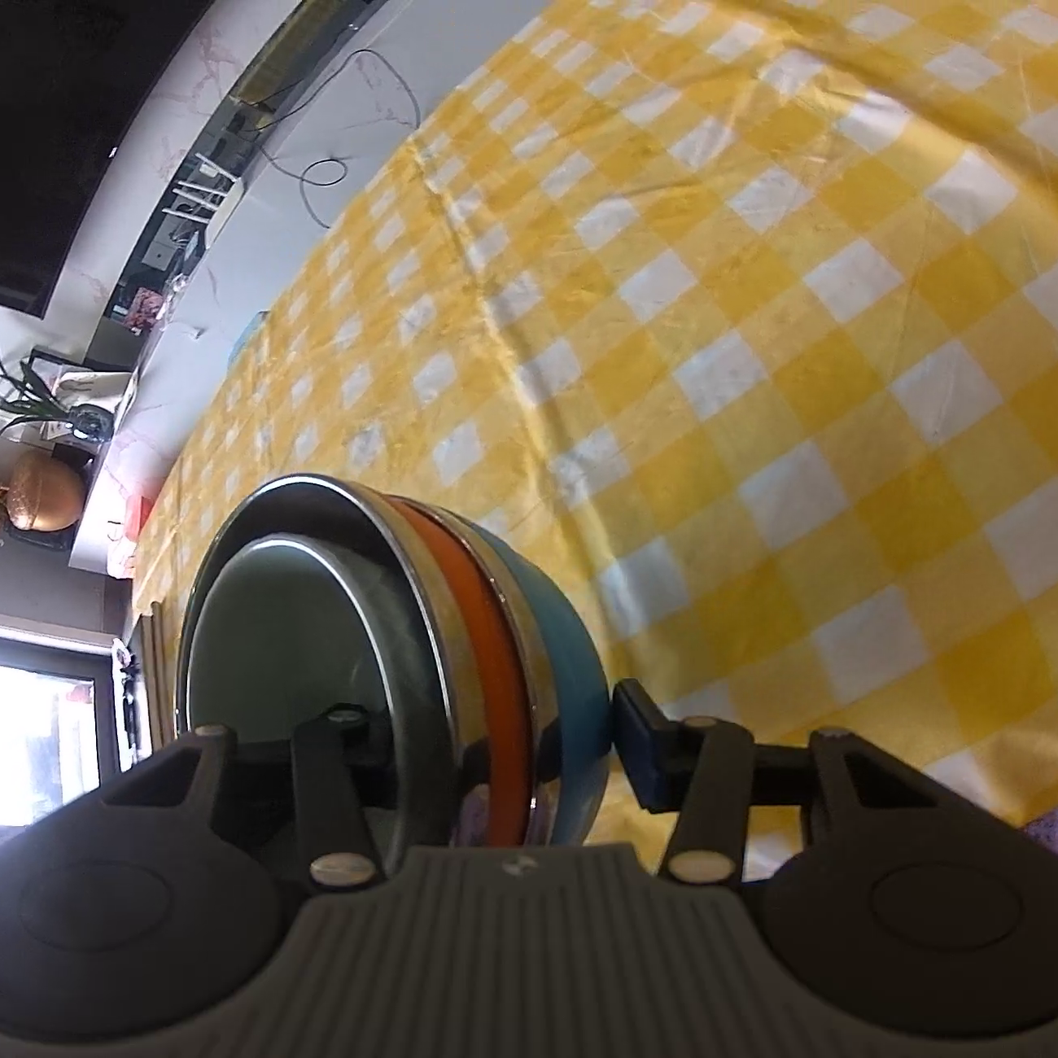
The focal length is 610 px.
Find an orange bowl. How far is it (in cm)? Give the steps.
Pixel: (481, 608)
Edges: (438, 524), (526, 831)
Span in pixels = sqrt((526 - 438)^2 + (831 - 524)^2) = 319 px
Real span: about 6.4 cm
Distance = focal length * real span / span in pixels = 610 * 6.4 / 319 = 12.2 cm
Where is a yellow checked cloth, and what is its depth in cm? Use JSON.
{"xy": [788, 325], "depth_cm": 19.6}
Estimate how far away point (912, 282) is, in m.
0.17
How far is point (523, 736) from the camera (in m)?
0.11
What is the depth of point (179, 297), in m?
1.41
